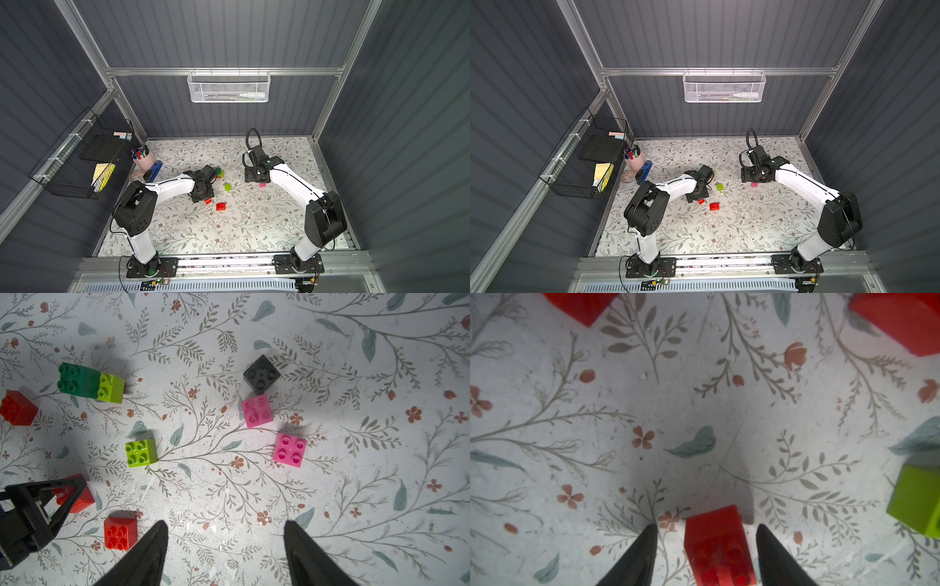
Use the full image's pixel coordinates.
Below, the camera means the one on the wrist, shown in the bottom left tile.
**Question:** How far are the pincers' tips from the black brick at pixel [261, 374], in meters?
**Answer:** Estimated at 0.158 meters.

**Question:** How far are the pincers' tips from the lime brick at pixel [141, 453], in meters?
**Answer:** Estimated at 0.170 meters.

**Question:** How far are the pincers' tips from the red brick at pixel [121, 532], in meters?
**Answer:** Estimated at 0.204 meters.

